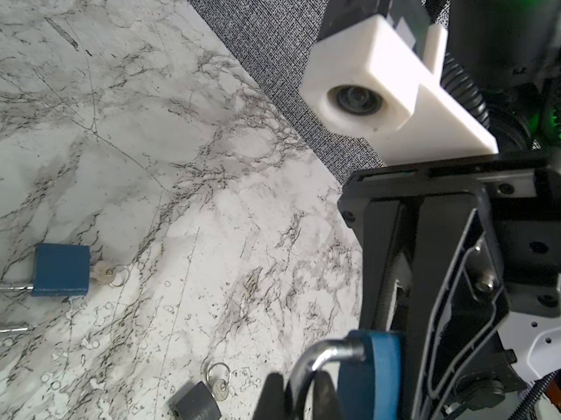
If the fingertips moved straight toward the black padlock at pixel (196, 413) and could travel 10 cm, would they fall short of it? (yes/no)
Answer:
Yes.
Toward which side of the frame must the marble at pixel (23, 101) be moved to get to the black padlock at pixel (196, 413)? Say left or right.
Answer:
Right.
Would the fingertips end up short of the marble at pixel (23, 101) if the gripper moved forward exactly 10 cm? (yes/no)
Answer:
Yes.
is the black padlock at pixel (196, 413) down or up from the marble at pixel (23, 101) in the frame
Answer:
Down.
